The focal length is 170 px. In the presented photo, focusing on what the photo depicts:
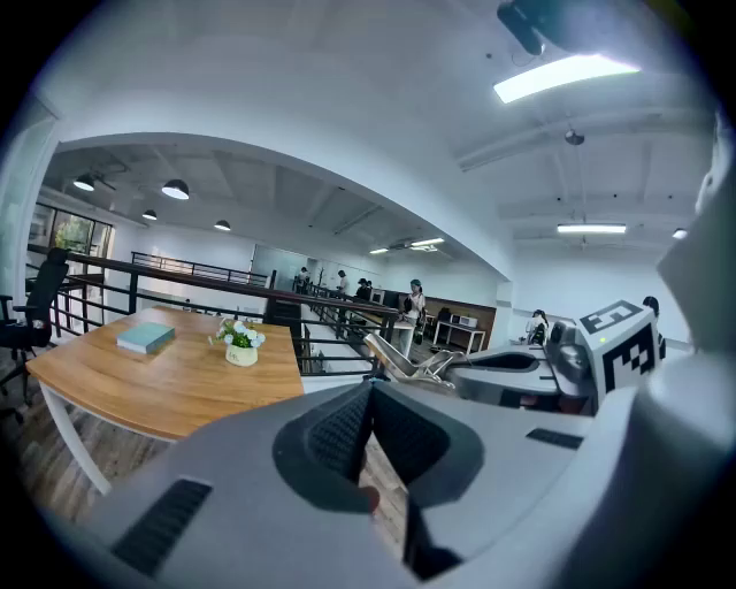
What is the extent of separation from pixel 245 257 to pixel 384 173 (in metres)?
5.33

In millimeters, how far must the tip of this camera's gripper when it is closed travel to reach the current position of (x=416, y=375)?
72

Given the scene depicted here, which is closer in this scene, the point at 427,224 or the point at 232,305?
the point at 427,224

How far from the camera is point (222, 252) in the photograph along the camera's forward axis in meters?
4.51

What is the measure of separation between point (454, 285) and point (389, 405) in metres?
4.94

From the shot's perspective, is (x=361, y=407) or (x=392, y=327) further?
(x=392, y=327)

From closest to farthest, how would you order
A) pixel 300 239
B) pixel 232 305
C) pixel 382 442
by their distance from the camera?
pixel 382 442
pixel 232 305
pixel 300 239

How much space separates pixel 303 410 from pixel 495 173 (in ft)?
10.94

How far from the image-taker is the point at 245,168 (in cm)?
284.8

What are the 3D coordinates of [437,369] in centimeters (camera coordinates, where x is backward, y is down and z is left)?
(-15.8, 7.5, -6.9)

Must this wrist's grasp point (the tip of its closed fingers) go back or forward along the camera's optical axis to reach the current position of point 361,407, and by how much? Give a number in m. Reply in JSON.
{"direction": "back", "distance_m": 0.020}

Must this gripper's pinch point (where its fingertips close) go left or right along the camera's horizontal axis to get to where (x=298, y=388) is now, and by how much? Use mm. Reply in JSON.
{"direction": "left", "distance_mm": 254}

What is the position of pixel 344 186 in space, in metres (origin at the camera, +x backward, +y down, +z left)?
(-1.558, -1.074, 0.240)

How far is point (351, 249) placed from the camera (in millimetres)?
5485

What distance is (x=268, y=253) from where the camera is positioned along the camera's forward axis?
5.31 m

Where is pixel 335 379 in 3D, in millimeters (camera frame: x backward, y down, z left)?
(-1708, 892, 351)

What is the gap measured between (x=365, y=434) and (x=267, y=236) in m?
6.12

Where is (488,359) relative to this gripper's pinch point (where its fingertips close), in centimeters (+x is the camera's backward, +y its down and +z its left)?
(-5.3, 1.8, -12.4)

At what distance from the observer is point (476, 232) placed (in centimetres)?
252.1

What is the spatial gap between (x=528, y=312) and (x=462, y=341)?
1.69 meters

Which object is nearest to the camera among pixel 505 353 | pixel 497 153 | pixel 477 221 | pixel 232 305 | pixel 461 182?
pixel 505 353

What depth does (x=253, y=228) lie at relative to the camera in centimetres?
465.3

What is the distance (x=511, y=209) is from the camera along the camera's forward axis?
2.62 meters

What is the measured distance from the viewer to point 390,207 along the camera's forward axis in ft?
5.93

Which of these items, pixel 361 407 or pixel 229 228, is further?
pixel 229 228

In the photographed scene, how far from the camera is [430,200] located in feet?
6.48
